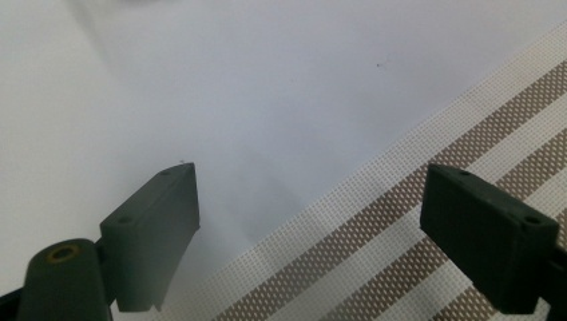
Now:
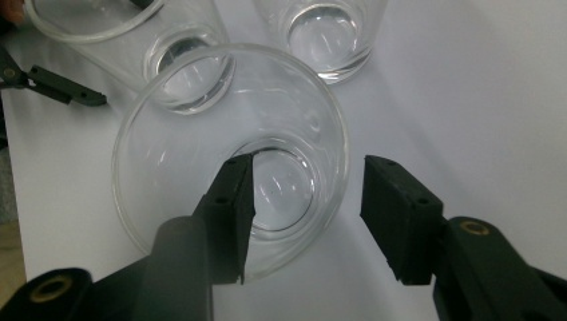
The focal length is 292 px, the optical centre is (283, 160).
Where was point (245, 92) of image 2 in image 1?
out of view
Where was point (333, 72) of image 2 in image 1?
out of view
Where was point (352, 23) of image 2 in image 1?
out of view
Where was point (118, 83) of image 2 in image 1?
out of view
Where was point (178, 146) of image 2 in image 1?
out of view
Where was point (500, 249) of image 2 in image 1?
on the gripper
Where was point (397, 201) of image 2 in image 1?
on the gripper
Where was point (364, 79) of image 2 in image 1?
out of view
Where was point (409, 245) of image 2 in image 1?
on the gripper
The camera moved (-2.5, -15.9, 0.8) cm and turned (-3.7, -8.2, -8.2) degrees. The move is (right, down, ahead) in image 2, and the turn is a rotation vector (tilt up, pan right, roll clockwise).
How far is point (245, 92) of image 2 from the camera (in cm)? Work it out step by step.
Same point in image 1: out of view, so can't triangulate
Depth ≈ 18.8 cm
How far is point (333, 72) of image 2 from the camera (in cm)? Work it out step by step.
Same point in image 1: out of view, so can't triangulate
Depth ≈ 17.9 cm
